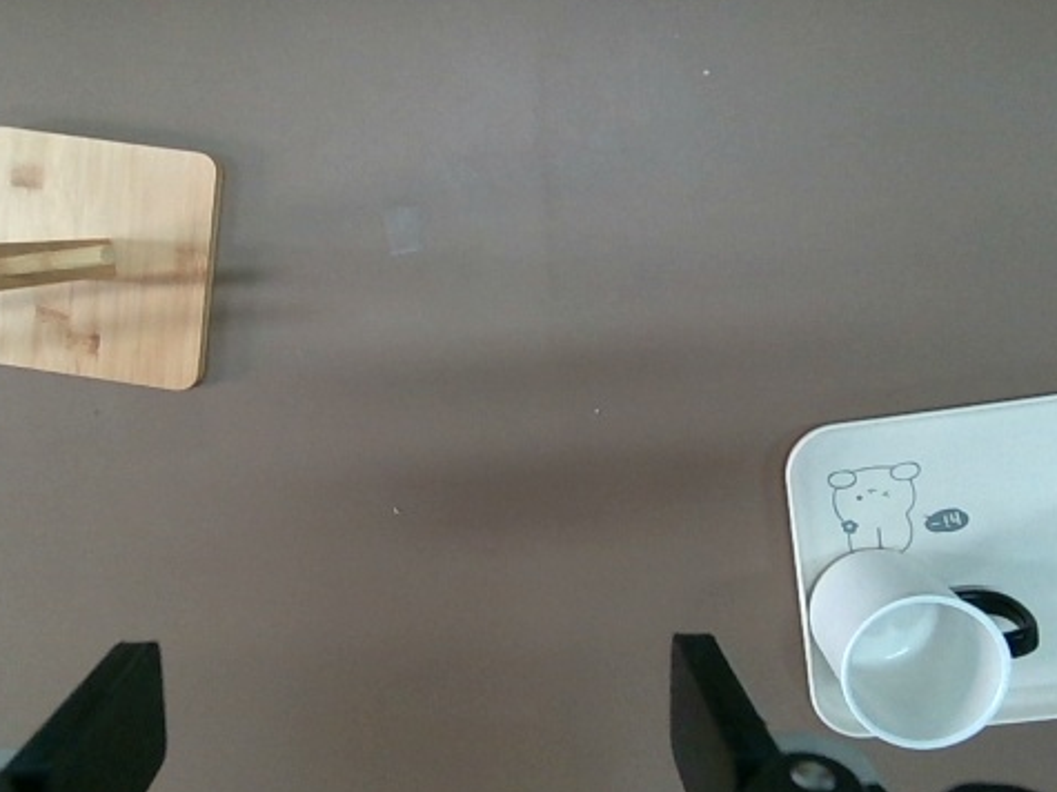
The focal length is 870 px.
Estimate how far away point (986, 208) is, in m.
0.539
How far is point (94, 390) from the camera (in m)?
0.597
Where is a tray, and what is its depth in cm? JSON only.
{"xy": [991, 490], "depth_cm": 55.9}
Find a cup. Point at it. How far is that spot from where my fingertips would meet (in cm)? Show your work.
Where the fingertips would meet: at (422, 658), depth ≈ 16.4 cm
Cup: at (917, 650), depth ≈ 57.5 cm
Ahead = object depth - fingertip depth = 57.5 - 16.4 = 41.1 cm
Right of the fingertips ≈ 30.7 cm
Down from the fingertips ≈ 15.2 cm
Total distance = √(ahead² + right² + down²) = √(41.1² + 30.7² + 15.2²) = 53.5 cm
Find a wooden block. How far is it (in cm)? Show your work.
Position in the image: (52, 187)
Edges: (79, 375), (108, 141)
Size in the image = √((108 - 79)² + (375 - 141)²) = 236 px
True size ≈ 16.0 cm
Distance = focal length × true size / size in the image = 870 × 16.0 / 236 = 59.0 cm
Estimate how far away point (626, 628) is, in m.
0.589
